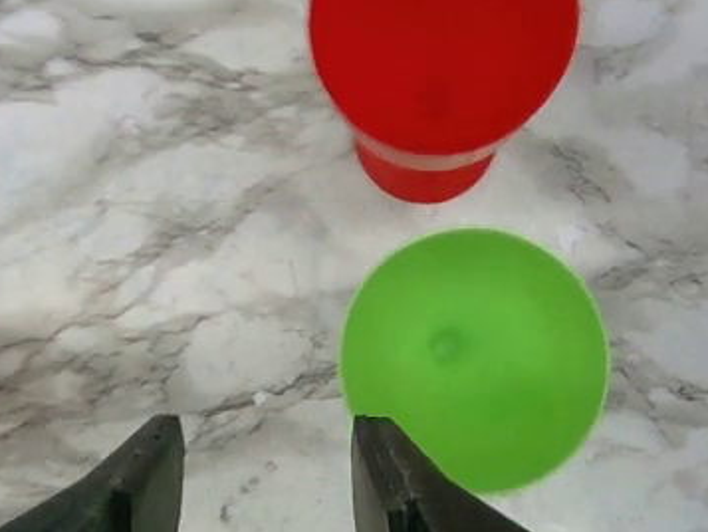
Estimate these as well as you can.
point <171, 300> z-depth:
41 cm
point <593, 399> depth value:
24 cm
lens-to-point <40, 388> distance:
41 cm
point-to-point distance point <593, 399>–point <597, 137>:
20 cm
